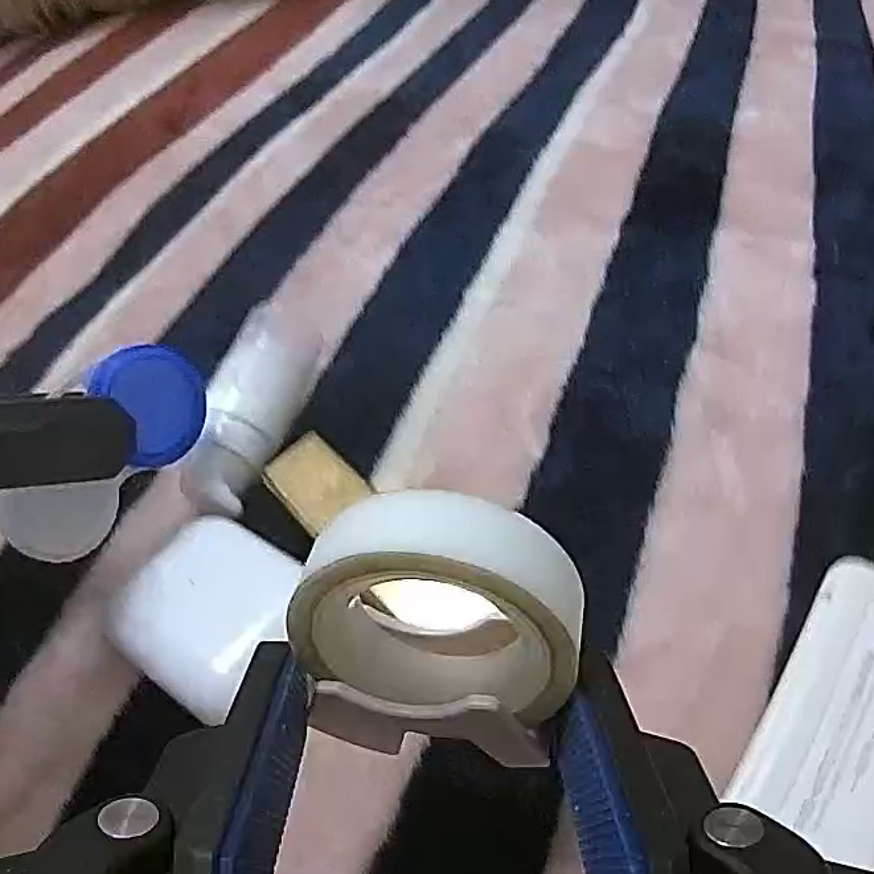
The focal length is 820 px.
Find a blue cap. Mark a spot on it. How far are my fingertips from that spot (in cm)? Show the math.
Where the fingertips would meet: pixel (425, 686), depth ~ 12.9 cm
Blue cap: pixel (152, 381), depth ~ 17.5 cm
Forward = object depth - fingertip depth = 17.5 - 12.9 = 4.6 cm
Right of the fingertips ~ -6.1 cm
Down from the fingertips ~ -5.5 cm
Straight-line distance = sqrt(forward**2 + right**2 + down**2) = sqrt(4.6**2 + (-6.1)**2 + (-5.5)**2) = 9.4 cm
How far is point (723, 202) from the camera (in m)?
0.258
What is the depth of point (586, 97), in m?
0.331
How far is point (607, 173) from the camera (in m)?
0.281
